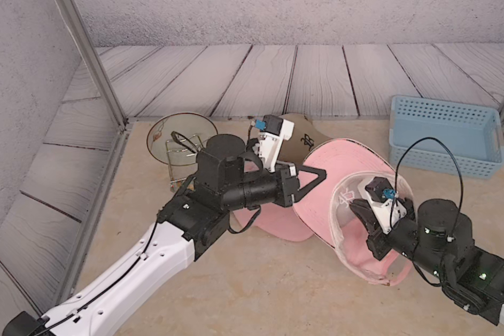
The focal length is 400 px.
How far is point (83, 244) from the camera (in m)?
1.00
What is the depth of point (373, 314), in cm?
85.9
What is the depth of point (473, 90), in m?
1.20
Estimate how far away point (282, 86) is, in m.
1.18
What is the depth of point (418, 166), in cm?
108.8
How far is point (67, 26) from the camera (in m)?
0.99
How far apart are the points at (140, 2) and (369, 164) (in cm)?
69.6
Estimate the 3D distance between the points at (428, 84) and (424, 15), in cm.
23.7
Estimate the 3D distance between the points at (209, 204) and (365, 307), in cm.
47.1
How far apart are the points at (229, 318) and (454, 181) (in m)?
0.67
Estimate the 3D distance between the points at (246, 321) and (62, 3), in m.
0.84
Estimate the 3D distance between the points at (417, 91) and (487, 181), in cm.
32.1
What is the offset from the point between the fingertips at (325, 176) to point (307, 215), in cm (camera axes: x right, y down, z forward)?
-3.3, 6.6, -1.0
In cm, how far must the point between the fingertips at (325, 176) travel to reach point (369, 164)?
7.8
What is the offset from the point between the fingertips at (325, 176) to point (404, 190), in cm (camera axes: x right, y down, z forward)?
14.6, 2.8, 3.2
